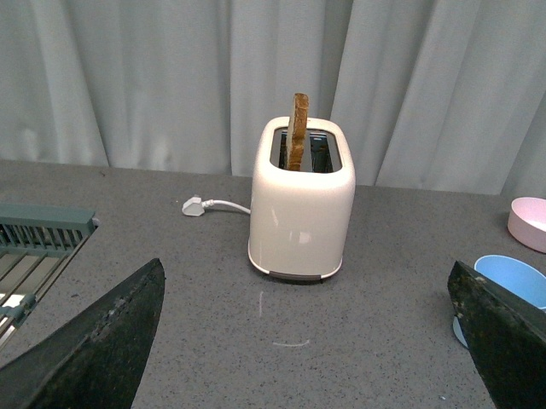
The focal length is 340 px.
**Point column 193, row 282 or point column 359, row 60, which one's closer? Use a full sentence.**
Of point column 359, row 60 and point column 193, row 282, nearest the camera position is point column 193, row 282.

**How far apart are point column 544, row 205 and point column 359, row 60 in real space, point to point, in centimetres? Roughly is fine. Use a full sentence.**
The estimated distance from point column 359, row 60 to point column 544, row 205 is 44 cm.

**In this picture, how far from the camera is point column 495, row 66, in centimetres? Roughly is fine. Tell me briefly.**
Point column 495, row 66 sits 58 cm from the camera.

